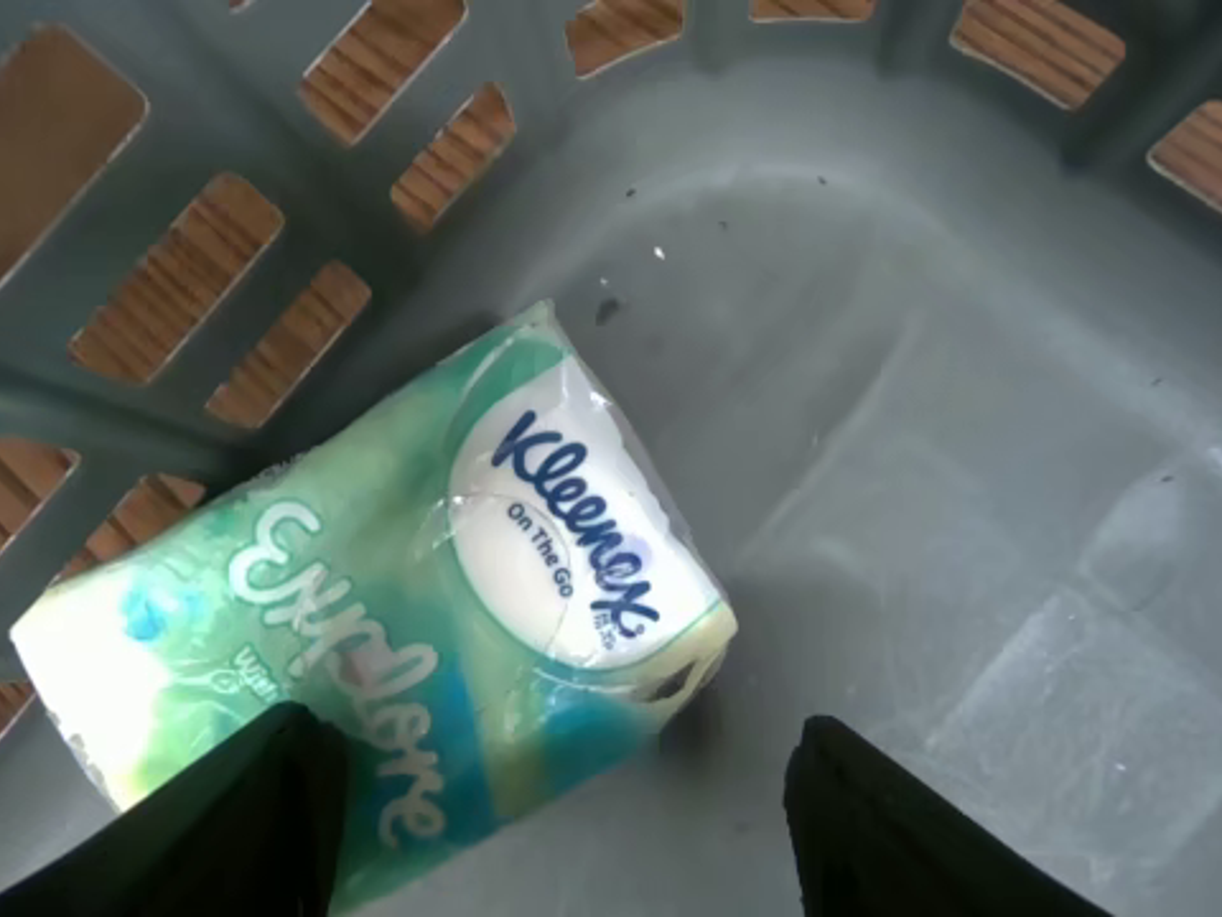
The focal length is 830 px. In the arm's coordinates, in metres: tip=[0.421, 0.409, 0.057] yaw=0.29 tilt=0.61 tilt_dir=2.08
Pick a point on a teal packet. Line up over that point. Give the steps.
Teal packet: at (444, 584)
Spot straight below the gripper: (555, 748)
Error right in the image ≈ -0.013 m
Error up in the image ≈ 0.019 m
Image right, in the arm's axes = (cos(yaw), sin(yaw)) = (cos(0.29), sin(0.29)) = (0.958, 0.286)
Image up, in the arm's axes = (-sin(yaw), cos(yaw)) = (-0.286, 0.958)
Move = error right × image right + error up × image up = -0.013 × (0.958, 0.286) + 0.019 × (-0.286, 0.958) = (-0.018, 0.014) m
New position = tip + move = (0.421, 0.409) + (-0.018, 0.014) = (0.403, 0.423) m
Length of the move = √((-0.018)² + 0.014²) = 0.023 m
Lined up before moving (within 0.02 m)? 0.023 ≥ 0.02, so no
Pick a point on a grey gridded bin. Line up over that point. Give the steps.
Grey gridded bin: at (989, 398)
Spot straight below the gripper: (555, 748)
Error right in the image ≈ 0.060 m
Error up in the image ≈ 0.047 m
Image right, in the arm's axes = (cos(yaw), sin(yaw)) = (cos(0.29), sin(0.29)) = (0.958, 0.286)
Image up, in the arm's axes = (-sin(yaw), cos(yaw)) = (-0.286, 0.958)
Move = error right × image right + error up × image up = 0.060 × (0.958, 0.286) + 0.047 × (-0.286, 0.958) = (0.044, 0.062) m
New position = tip + move = (0.421, 0.409) + (0.044, 0.062) = (0.465, 0.471) m
Length of the move = √(0.044² + 0.062²) = 0.076 m
Lined up before moving (within 0.02 m)? 0.076 ≥ 0.02, so no
